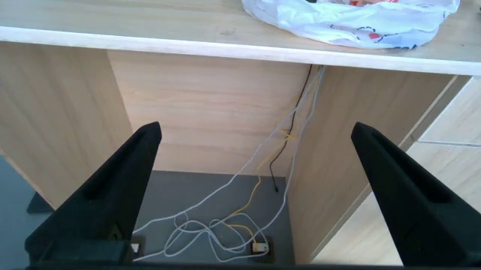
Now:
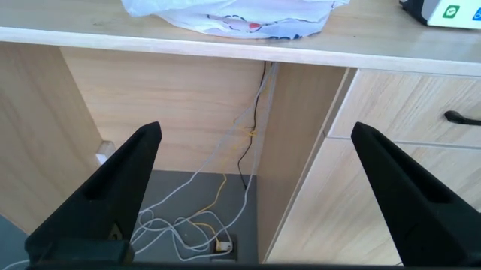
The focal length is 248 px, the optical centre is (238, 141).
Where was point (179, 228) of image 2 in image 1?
[214, 230]
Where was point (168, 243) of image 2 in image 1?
[206, 245]
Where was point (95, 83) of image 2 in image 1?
[138, 86]
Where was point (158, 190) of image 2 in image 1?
[190, 192]
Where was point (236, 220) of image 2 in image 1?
[270, 221]
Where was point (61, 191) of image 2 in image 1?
hidden
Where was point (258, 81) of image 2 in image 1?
[301, 85]
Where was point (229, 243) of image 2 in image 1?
[265, 244]
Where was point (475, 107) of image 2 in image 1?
out of view
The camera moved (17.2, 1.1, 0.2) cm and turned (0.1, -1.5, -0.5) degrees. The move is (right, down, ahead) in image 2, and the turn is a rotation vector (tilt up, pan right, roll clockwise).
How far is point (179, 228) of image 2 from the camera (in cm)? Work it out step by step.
Same point in image 1: (214, 230)
Lens distortion: small
With the camera's turn undone = (214, 230) rotated by (-0.1, 1.5, 0.5) degrees = (220, 230)
Shift in x = 220 - 179 = 41 px
Pixels from centre = 220 - 238 = -18 px
Depth = (focal length * move right - pixels from centre * move ahead) / shift = (248 * 17.2 - (-18) * 0.2) / 41 = (4265.6 - (-3.6)) / 41 = 4269.2 / 41 = 104.1 cm
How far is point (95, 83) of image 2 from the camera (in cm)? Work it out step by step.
Same point in image 1: (138, 86)
Lens distortion: small
With the camera's turn undone = (138, 86) rotated by (-0.1, 1.5, 0.5) degrees = (146, 86)
Shift in x = 146 - 95 = 51 px
Pixels from centre = 146 - 238 = -92 px
Depth = (focal length * move right - pixels from centre * move ahead) / shift = (248 * 17.2 - (-92) * 0.2) / 51 = (4265.6 - (-18.4)) / 51 = 4284 / 51 = 84.0 cm
